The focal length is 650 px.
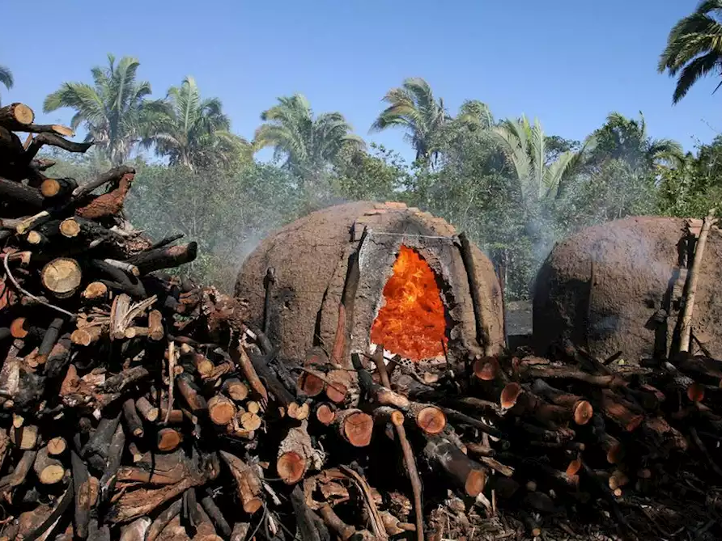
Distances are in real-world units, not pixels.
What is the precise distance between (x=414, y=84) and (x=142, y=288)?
98.2ft

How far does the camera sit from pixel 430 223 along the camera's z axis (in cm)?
862

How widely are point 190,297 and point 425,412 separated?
6.84ft

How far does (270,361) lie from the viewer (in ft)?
16.2

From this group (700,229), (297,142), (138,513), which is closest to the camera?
(138,513)

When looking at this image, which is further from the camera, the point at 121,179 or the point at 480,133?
the point at 480,133

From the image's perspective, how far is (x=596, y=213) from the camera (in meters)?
23.1

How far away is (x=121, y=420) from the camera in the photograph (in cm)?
437

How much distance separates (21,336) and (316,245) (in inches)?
171

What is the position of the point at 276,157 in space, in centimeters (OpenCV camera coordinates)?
(-401, -543, 3142)

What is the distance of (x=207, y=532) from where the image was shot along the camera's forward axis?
404 cm

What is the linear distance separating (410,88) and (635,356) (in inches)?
1058

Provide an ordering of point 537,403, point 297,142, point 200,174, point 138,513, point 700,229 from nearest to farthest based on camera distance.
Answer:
1. point 138,513
2. point 537,403
3. point 700,229
4. point 200,174
5. point 297,142

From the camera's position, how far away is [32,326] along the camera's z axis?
434 centimetres

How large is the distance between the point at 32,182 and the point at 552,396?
4.15 metres

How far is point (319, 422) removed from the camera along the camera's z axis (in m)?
4.64

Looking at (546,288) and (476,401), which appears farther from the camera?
(546,288)

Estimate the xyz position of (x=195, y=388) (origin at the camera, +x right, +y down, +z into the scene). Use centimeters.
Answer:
(-109, 78, 440)

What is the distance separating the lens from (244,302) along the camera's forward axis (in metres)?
5.73

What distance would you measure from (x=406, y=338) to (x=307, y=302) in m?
1.57

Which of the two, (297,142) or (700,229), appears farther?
(297,142)

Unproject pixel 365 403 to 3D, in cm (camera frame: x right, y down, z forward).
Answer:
(4, 98, 479)

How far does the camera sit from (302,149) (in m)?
30.7
